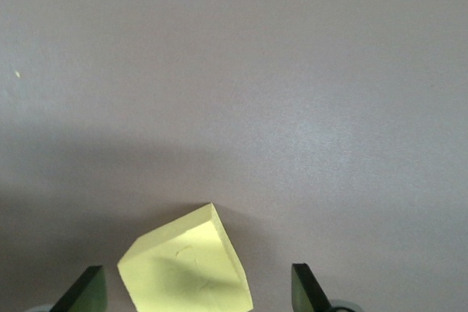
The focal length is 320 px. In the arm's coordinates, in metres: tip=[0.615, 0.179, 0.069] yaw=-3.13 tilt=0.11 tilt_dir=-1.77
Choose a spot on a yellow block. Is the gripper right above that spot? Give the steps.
Yellow block: at (187, 282)
Where the gripper would land: (200, 255)
Offset right in the picture ~ -0.008 m
Offset up in the picture ~ -0.015 m
Picture right, in the arm's axes = (cos(yaw), sin(yaw)) = (cos(-3.13), sin(-3.13)) = (-1.000, -0.012)
Picture up, in the arm's axes = (-sin(yaw), cos(yaw)) = (0.012, -1.000)
Move = offset right * picture right + offset up * picture up = -0.008 * (-1.000, -0.012) + (-0.015) * (0.012, -1.000) = (0.008, 0.015) m
Target = tip + move = (0.615, 0.179) + (0.008, 0.015) = (0.623, 0.194) m
Distance to move = sqrt(0.008**2 + 0.015**2) = 0.017 m
Lined up (within 0.02 m)? 0.017 < 0.02, so yes
